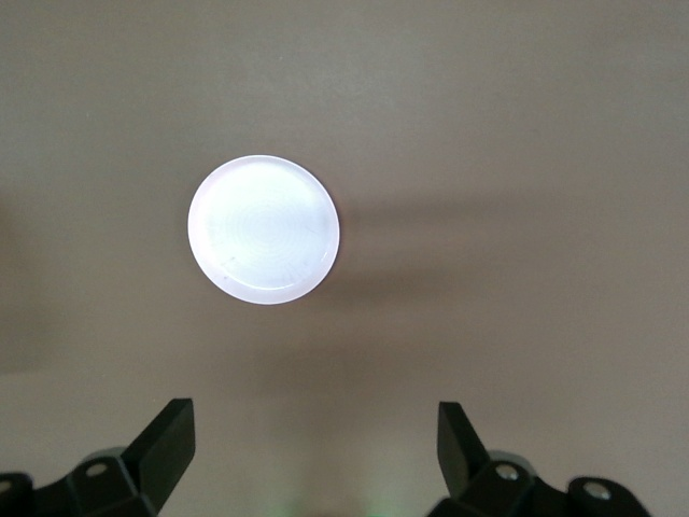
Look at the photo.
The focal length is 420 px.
Which side of the fingers is the empty pink plate located at [264, 231] on, and how far over?
1: 8.9 cm to the right
2: 8.9 cm to the left
2
In image space from the wrist cam, does the gripper go up or down toward the empty pink plate located at [264, 231]?
1: down
2: up
2
Project the fingertip-to-empty pink plate located at [264, 231] vector onto the approach axis: how long is it?
1: 4.3 cm
2: 8.8 cm
3: 18.0 cm
4: 36.8 cm
4
